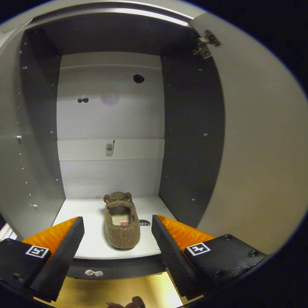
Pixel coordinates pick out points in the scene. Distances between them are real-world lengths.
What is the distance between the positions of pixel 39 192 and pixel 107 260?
218 mm

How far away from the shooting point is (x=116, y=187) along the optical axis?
439 millimetres

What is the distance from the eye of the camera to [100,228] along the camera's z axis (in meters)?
0.27

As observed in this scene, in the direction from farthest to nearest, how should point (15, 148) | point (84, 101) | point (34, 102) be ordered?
point (84, 101) → point (34, 102) → point (15, 148)

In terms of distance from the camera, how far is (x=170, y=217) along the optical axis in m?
0.36

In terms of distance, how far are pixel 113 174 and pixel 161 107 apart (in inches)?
11.50

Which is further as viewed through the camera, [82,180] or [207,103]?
[82,180]

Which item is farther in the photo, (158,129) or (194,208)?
(158,129)

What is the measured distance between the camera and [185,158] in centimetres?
33.1

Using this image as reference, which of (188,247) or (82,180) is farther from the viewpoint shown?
(82,180)

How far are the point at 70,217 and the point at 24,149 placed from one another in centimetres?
23.6

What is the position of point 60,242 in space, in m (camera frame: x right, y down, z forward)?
(-0.065, 0.078, 0.068)

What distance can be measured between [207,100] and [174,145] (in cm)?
18.3

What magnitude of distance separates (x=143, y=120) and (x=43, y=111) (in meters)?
0.29

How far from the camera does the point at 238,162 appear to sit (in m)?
0.18

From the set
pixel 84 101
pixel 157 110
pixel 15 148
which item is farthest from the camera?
pixel 157 110

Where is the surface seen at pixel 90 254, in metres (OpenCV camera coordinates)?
(-0.104, 0.223, 0.182)

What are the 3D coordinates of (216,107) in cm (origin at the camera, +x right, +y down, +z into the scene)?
(11.3, -9.0, 21.3)

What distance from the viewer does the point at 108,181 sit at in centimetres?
42.5

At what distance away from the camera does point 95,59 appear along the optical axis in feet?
1.08

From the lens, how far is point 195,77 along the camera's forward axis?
25.0cm

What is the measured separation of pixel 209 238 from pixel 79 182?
16.49 inches

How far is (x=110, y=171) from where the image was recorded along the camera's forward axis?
0.42 meters
